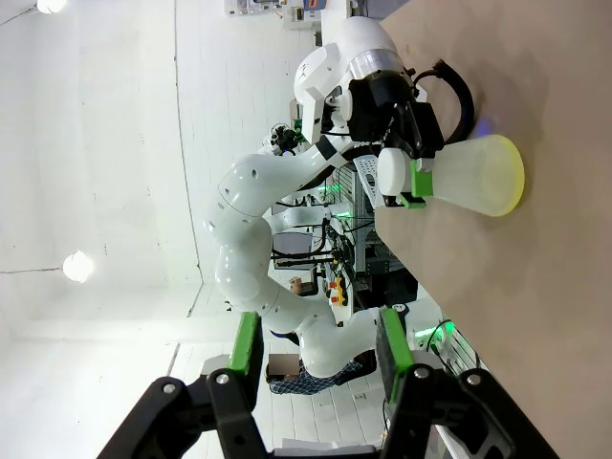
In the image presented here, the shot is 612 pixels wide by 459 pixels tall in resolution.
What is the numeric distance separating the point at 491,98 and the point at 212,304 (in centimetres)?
431.2

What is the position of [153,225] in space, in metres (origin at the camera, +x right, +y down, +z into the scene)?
(-2.053, -0.134, 4.270)

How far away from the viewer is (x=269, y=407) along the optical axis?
2.584 meters

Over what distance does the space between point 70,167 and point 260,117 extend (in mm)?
2642

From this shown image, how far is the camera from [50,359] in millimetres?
2984

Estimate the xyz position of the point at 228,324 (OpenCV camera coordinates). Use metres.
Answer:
(-0.947, 1.049, 3.905)

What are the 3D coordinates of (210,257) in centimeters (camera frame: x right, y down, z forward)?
(-132.8, 30.3, 456.8)

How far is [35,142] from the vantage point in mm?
3494

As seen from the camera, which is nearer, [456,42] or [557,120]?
[557,120]

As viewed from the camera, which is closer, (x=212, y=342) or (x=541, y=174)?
(x=541, y=174)

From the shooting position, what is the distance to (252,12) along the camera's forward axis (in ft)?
12.027

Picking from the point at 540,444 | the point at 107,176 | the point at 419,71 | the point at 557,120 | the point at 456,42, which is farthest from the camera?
the point at 107,176

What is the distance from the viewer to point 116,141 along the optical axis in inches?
150.29

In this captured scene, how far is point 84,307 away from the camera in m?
3.979

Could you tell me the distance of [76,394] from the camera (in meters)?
2.627

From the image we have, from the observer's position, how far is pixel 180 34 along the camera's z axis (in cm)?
357.2

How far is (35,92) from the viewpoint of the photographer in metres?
3.279

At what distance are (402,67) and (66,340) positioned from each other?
4.448 m

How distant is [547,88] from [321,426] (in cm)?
270.6

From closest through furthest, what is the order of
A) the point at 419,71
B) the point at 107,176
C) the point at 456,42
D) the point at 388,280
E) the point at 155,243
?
the point at 456,42
the point at 419,71
the point at 388,280
the point at 107,176
the point at 155,243

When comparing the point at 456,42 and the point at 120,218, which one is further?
the point at 120,218

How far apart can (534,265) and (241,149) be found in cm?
419.8

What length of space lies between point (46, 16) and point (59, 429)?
4953mm
